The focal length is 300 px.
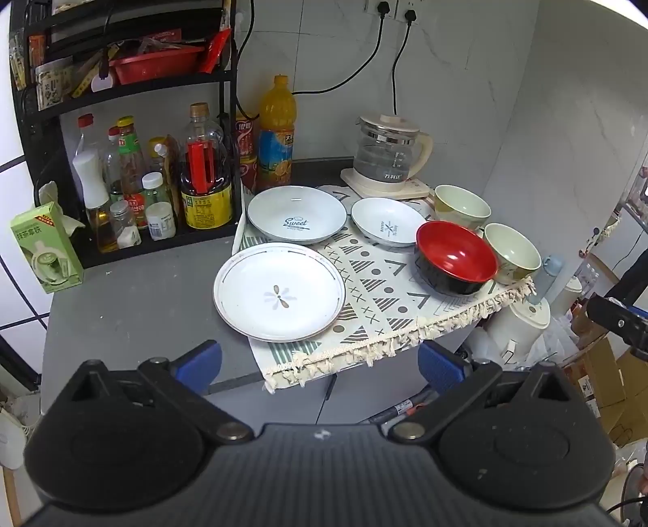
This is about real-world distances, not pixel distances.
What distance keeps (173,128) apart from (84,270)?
358 millimetres

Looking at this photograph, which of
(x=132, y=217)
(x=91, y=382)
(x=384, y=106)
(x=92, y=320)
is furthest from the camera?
(x=384, y=106)

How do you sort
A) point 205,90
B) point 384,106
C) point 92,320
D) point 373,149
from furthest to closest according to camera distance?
point 384,106 → point 373,149 → point 205,90 → point 92,320

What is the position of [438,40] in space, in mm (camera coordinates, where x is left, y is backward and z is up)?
(-349, -647, 673)

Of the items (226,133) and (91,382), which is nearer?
(91,382)

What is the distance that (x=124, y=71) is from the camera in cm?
33.3

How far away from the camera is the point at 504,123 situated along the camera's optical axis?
39.40 inches

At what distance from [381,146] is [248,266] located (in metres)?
0.422

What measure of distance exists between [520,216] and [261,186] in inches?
43.20

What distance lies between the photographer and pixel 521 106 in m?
0.921

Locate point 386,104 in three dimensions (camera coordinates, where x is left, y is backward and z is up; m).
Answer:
(-0.190, -0.758, 0.471)

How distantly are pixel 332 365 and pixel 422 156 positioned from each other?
2.052ft

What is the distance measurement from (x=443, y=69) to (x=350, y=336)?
84.6cm

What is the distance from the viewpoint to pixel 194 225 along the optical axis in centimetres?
54.4

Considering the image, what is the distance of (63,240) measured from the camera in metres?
0.377

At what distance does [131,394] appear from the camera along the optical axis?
7.7cm

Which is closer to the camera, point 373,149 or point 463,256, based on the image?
point 463,256

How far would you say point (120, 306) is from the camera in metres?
0.423

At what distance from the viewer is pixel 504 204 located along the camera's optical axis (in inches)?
45.77

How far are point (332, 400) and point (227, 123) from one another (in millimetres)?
626

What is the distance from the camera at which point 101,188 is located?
0.425m

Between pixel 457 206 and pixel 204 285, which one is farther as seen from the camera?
pixel 457 206

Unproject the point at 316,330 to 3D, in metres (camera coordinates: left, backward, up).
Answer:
(0.005, -0.414, -0.085)
